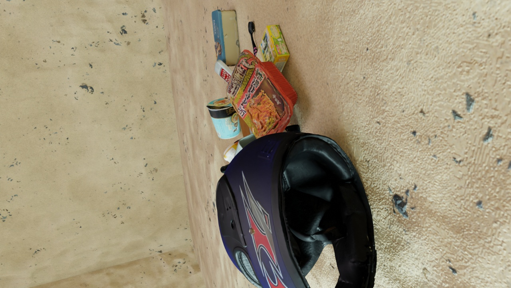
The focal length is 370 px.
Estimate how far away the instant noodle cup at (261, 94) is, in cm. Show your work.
Edges: (238, 60), (287, 126)
True size ≈ 18.6 cm
Size in the image = √((287 − 238)² + (126 − 60)²) = 82 px
Distance from the camera = focal length × true size ÷ size in the image = 370 × 18.6 ÷ 82 = 83.9 cm
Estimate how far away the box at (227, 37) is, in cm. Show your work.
Edges: (223, 10), (229, 65)
True size ≈ 17.5 cm
Size in the image = √((229 − 223)² + (65 − 10)²) = 55 px
Distance from the camera = focal length × true size ÷ size in the image = 370 × 17.5 ÷ 55 = 117.7 cm
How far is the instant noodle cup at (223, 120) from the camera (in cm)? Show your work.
Edges: (217, 99), (232, 138)
True size ≈ 14.3 cm
Size in the image = √((232 − 217)² + (138 − 99)²) = 42 px
Distance from the camera = focal length × true size ÷ size in the image = 370 × 14.3 ÷ 42 = 126.0 cm
